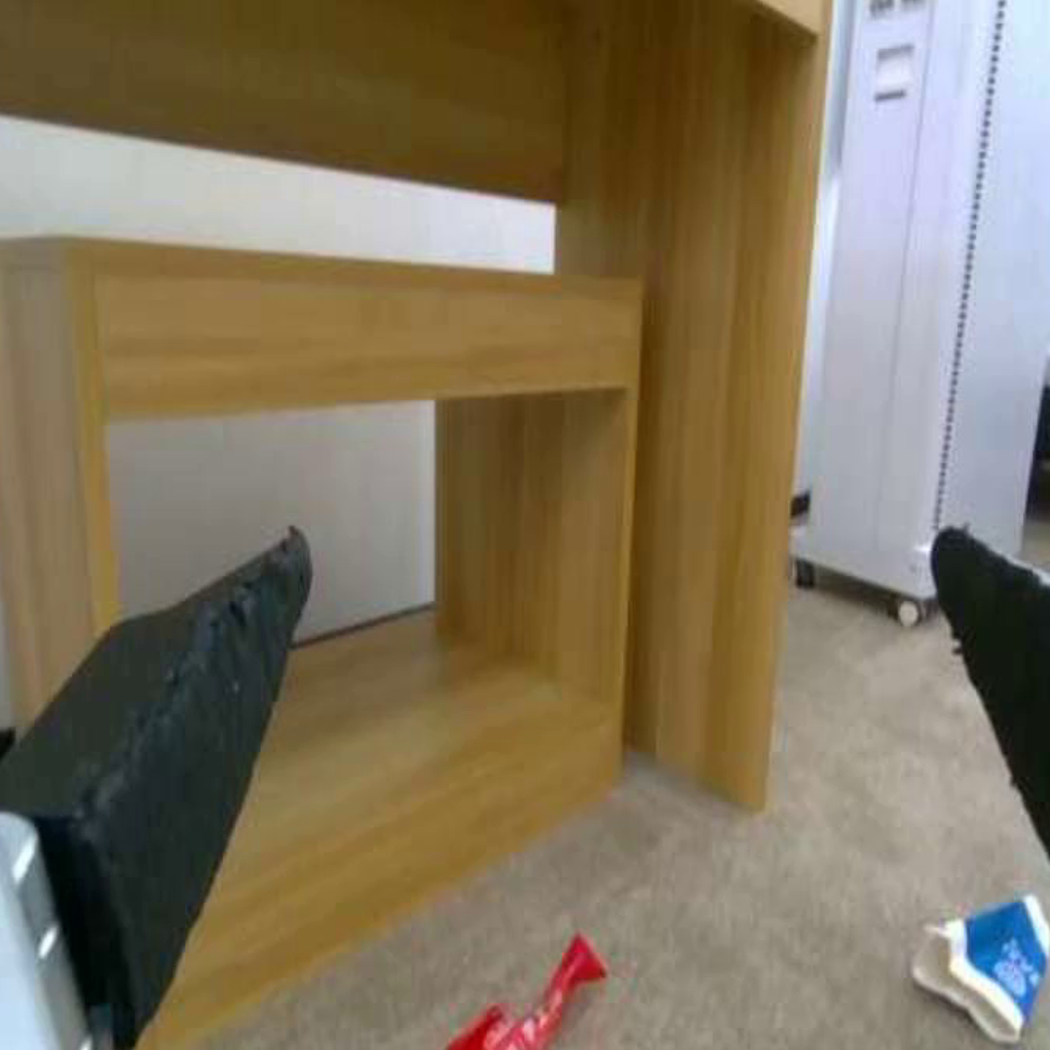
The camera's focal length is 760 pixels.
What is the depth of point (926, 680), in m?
1.305
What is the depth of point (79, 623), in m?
0.552
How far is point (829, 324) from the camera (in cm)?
157.0
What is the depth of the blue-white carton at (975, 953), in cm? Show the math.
Actual span ≈ 11.3 cm
Edges: (923, 935), (1044, 979)
Apparent span = sqrt((1044 - 923)^2 + (979 - 935)^2) = 129 px
Distance from the camera = focal length * actual span / apparent span = 760 * 11.3 / 129 = 66.6 cm
